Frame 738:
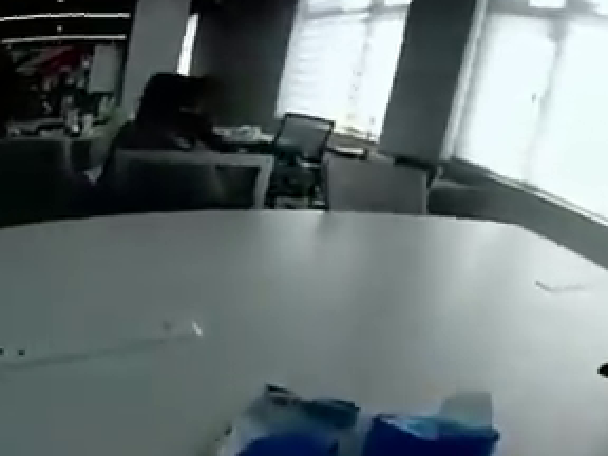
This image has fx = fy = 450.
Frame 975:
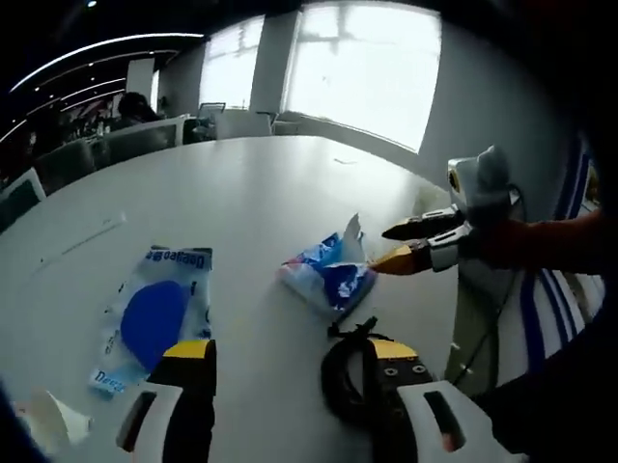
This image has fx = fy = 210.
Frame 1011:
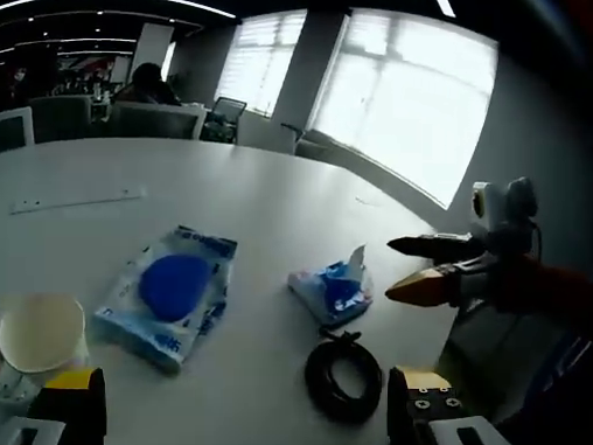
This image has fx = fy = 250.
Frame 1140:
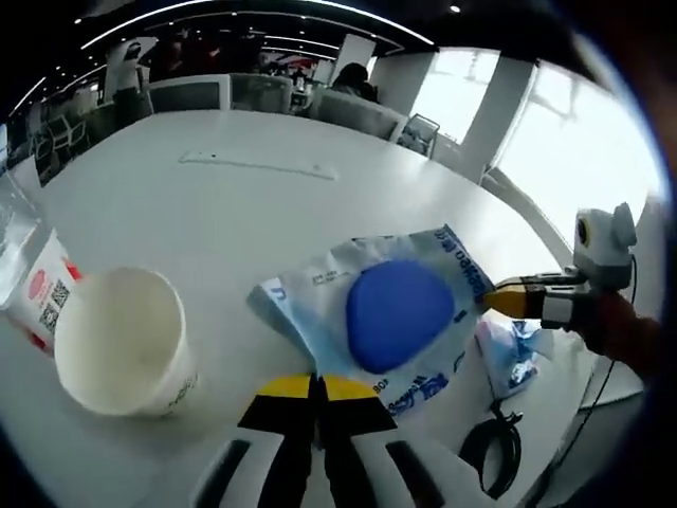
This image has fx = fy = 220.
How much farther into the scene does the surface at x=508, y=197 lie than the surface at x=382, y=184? 53.9in
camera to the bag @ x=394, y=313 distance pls 5.9in
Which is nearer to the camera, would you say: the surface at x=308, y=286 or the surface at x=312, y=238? the surface at x=308, y=286
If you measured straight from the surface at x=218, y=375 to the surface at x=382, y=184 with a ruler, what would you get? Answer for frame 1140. 15.3in
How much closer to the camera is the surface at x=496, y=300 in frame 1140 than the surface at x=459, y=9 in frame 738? 107.5in
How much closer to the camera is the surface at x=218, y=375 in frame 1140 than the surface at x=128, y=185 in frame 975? 11.9in
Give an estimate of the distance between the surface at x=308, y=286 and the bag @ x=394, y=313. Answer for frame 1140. 2.5in
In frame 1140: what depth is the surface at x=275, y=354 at 6.3in
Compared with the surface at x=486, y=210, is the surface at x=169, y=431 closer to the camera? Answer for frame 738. yes
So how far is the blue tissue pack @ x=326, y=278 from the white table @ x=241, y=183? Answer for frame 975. 14.0in
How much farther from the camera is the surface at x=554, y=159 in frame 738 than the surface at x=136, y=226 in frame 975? 80.8in
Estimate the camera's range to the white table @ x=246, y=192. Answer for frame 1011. 23.7in
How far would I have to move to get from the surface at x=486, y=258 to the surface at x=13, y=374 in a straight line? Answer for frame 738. 38.5in
